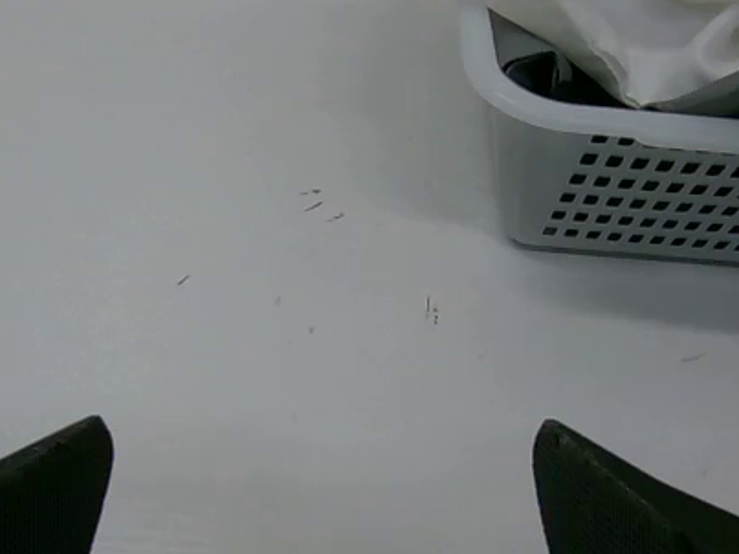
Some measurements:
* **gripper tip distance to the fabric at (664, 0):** 24.3 cm
